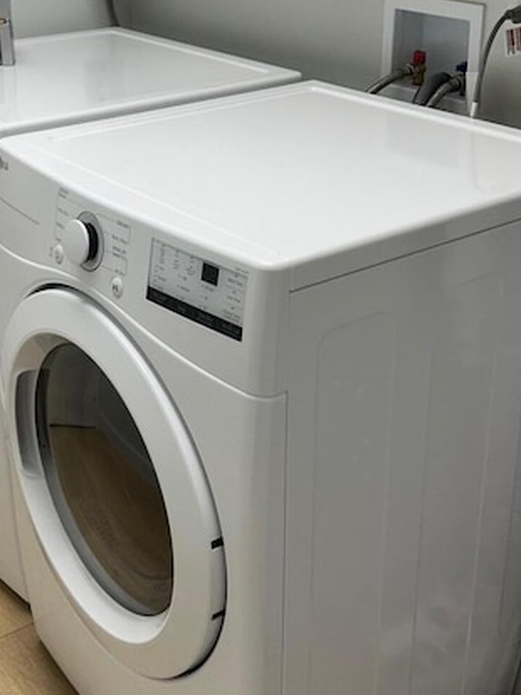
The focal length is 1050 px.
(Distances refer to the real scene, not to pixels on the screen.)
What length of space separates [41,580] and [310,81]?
0.94 m

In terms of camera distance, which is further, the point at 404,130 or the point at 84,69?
the point at 84,69

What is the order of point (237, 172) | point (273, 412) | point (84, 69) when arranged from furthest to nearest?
point (84, 69) > point (237, 172) > point (273, 412)

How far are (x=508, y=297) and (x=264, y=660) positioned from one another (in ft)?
1.68

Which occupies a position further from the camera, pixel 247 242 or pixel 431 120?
pixel 431 120

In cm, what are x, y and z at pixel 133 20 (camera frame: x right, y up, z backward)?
(-30, 76, -240)

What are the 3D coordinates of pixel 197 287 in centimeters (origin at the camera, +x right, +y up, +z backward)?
(-7, 6, -109)

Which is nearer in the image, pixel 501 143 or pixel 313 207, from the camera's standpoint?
pixel 313 207

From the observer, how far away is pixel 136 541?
146cm

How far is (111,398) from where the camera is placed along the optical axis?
1407 millimetres

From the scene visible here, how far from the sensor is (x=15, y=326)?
144 centimetres

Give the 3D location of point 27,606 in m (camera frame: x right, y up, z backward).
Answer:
(-0.43, -0.47, -1.93)

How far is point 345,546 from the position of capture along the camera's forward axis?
4.07 feet

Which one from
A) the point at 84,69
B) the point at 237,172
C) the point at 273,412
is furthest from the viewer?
the point at 84,69

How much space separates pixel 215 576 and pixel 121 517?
0.32m

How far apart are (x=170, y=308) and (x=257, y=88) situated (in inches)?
29.5

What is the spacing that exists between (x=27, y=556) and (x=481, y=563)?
2.29 ft

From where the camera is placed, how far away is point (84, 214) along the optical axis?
1.24 metres

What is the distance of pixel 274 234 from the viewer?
1103mm

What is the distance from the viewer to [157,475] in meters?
1.24

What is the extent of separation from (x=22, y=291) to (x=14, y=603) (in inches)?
30.0

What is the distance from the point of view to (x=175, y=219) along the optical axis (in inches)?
45.2

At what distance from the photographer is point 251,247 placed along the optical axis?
3.50 feet
